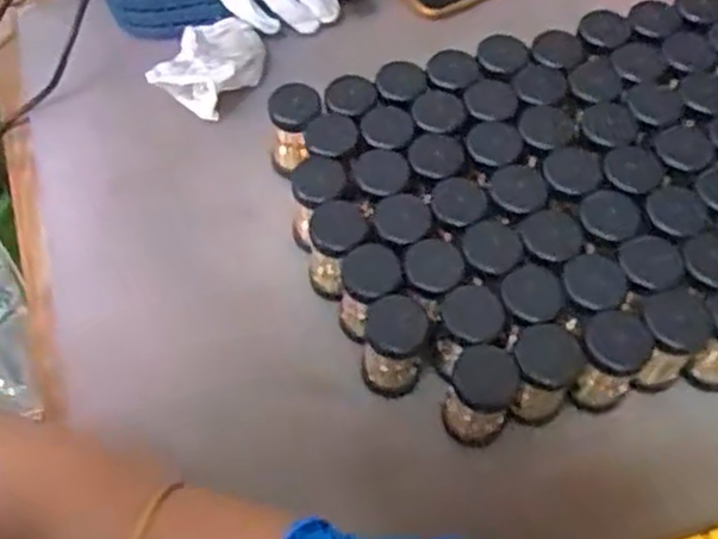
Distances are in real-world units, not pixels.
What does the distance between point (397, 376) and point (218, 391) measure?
11.0 centimetres

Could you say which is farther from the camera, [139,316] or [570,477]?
[139,316]

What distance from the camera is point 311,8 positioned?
0.631 m

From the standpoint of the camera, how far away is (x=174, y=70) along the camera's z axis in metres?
0.589

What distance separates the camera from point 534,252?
1.637ft

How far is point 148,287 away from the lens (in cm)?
56.4

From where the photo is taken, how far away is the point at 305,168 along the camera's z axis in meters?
0.528

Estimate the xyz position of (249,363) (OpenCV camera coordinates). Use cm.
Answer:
(-6.8, 5.7, 53.4)

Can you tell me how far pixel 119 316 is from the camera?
0.554 m

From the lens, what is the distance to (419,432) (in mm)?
512

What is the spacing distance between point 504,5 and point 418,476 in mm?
379

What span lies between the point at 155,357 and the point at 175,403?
3.5 cm

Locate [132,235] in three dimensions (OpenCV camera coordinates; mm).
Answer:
(-158, -24, 588)

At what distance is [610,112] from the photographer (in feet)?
1.793

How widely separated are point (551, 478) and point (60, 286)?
1.075ft

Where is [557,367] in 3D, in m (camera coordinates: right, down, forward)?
(0.104, 0.050, 0.474)

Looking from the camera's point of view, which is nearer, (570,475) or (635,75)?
(570,475)

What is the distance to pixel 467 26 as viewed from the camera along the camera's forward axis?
677 millimetres

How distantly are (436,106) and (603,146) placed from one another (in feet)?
0.341

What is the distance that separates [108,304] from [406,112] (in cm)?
23.1

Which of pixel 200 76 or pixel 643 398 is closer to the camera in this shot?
pixel 643 398
